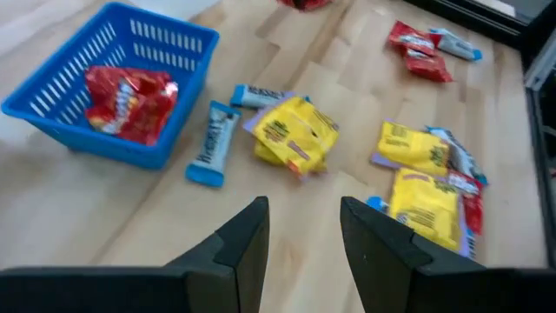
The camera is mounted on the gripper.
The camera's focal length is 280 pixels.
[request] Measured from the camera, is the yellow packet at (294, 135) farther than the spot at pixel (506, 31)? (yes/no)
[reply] no
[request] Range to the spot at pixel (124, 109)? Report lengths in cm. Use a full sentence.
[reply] From the viewpoint of this photo, the spot at pixel (124, 109) is 24.6 centimetres away.
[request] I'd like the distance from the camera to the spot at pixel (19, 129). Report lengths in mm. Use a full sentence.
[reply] From where the picture was taken, the spot at pixel (19, 129) is about 246 millimetres away.
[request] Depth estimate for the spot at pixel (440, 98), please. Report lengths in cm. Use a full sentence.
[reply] From the viewpoint of this photo, the spot at pixel (440, 98) is 39.0 centimetres away.
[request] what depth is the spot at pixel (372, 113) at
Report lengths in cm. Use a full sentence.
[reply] The spot at pixel (372, 113) has a depth from the camera of 34.6 centimetres.
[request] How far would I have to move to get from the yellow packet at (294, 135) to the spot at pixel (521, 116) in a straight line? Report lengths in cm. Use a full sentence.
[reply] The estimated distance from the spot at pixel (521, 116) to the yellow packet at (294, 135) is 36.7 centimetres.
